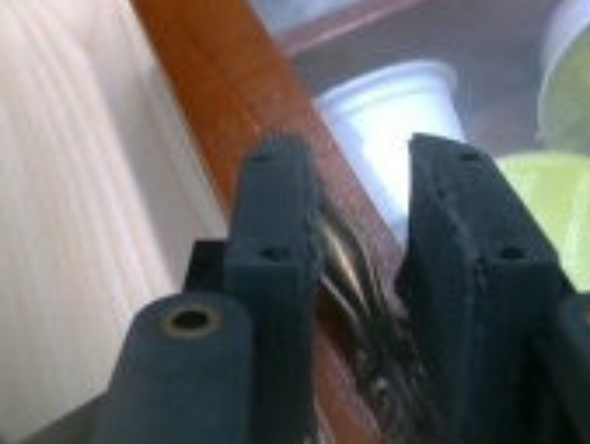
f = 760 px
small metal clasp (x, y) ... [357, 302]
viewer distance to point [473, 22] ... 0.167 m
